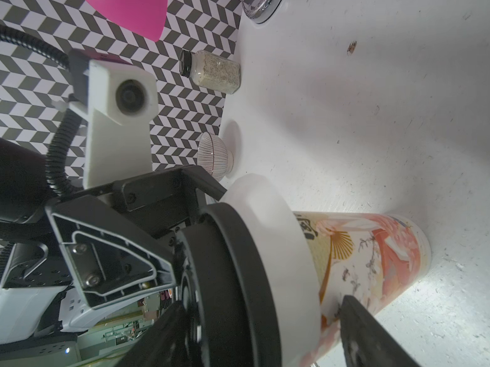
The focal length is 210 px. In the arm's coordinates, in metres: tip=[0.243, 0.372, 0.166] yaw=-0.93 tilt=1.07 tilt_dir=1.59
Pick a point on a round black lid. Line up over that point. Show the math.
Round black lid: at (237, 272)
Going straight down, the gripper lands at: (403, 261)
Error right in the picture ≈ 0.019 m, after correcting for the viewing angle (in raw pixels, the point is left of the landing spot)
Error up in the picture ≈ 0.023 m, after correcting for the viewing angle (in raw pixels, the point is below the landing spot)
Picture right, in the arm's axes = (cos(yaw), sin(yaw)) = (cos(-0.93), sin(-0.93)) = (0.598, -0.802)
Picture up, in the arm's axes = (-sin(yaw), cos(yaw)) = (0.802, 0.598)
Move = error right × picture right + error up × picture up = 0.019 × (0.598, -0.802) + 0.023 × (0.802, 0.598) = (0.030, -0.001) m
New position = tip + move = (0.243, 0.372) + (0.030, -0.001) = (0.273, 0.371) m
Distance to move = √(0.030² + (-0.001)²) = 0.030 m
Lined up to begin with (within 0.02 m)? 0.030 ≥ 0.02, so no
